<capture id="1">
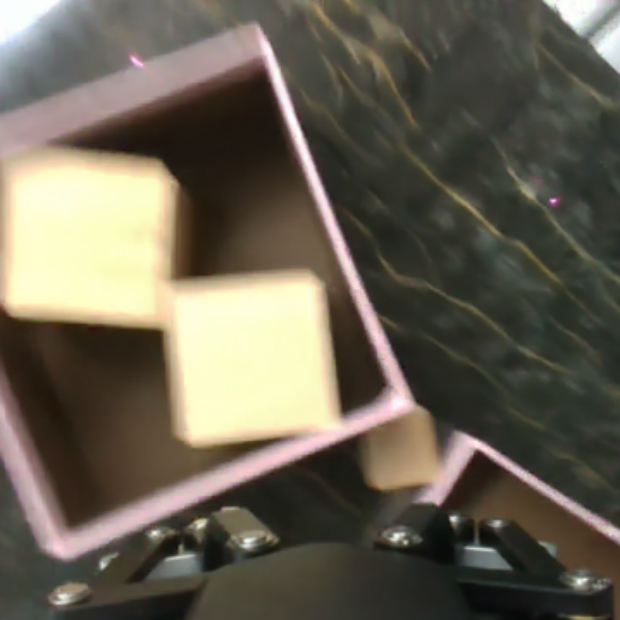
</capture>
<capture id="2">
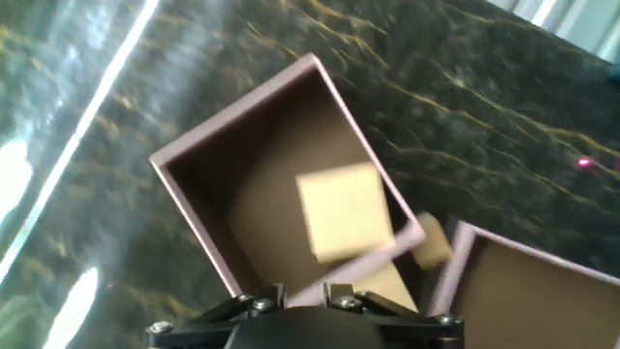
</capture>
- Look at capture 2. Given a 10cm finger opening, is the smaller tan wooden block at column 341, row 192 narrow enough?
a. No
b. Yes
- b
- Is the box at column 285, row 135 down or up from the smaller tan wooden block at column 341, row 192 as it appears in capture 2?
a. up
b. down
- a
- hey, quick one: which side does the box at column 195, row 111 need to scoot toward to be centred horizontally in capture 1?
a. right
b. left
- a
